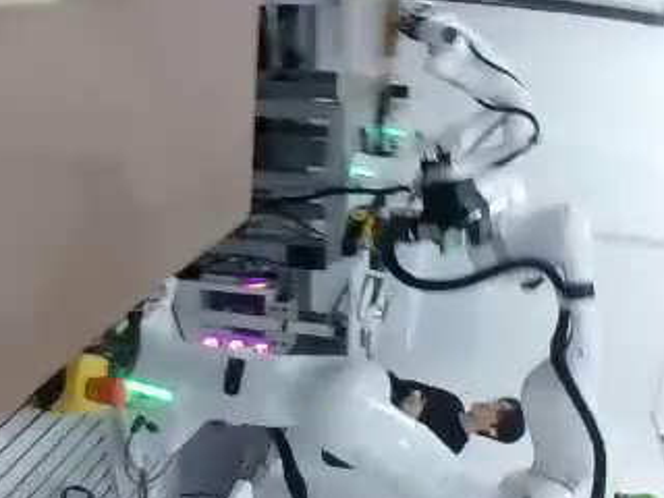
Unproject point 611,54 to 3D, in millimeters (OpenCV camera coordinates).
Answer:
(1606, -1159, 4095)

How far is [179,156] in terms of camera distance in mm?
926

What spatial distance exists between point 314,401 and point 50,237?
49.4 centimetres

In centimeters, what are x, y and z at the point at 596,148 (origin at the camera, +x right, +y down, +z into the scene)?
(156.2, -62.0, 426.8)

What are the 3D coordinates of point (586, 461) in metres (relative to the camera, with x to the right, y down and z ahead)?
(0.353, 0.291, 0.973)

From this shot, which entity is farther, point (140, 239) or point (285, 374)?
point (285, 374)

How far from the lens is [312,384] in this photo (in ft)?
3.433

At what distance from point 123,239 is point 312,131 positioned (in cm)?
251.0

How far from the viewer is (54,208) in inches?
25.86

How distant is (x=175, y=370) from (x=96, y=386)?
0.198m

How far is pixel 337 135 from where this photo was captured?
262.9cm

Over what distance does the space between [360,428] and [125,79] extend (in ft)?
1.805

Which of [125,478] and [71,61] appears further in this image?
[125,478]

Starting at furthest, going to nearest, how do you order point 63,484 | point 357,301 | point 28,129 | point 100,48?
1. point 357,301
2. point 63,484
3. point 100,48
4. point 28,129

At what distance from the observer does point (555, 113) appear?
14.024ft

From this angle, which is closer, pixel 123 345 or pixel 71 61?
pixel 71 61

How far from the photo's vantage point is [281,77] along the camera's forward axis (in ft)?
10.823

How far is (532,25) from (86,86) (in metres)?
3.910

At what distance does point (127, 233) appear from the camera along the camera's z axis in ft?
2.660

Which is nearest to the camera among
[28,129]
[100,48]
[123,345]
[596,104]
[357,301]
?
[28,129]

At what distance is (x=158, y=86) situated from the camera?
0.836m

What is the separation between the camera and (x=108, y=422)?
1.066 metres

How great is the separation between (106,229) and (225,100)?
1.166 feet
